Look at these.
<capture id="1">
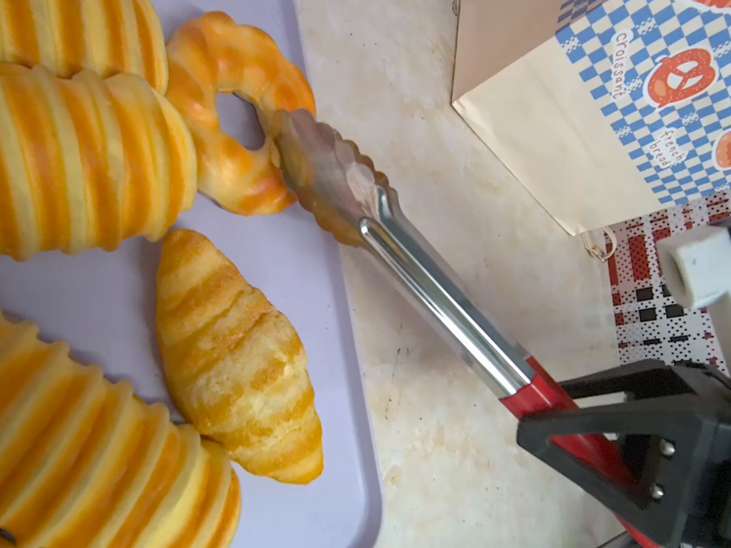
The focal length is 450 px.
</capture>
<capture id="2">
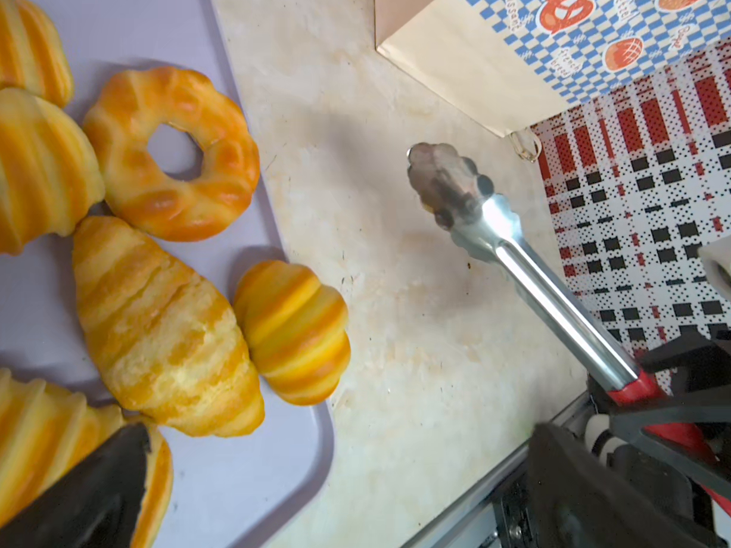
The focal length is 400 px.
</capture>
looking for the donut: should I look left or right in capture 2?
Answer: left
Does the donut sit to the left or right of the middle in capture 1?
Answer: left
